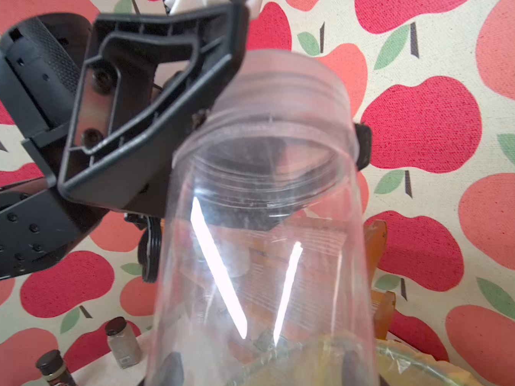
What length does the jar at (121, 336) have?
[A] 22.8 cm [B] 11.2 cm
B
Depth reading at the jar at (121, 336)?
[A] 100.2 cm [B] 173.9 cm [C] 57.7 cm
C
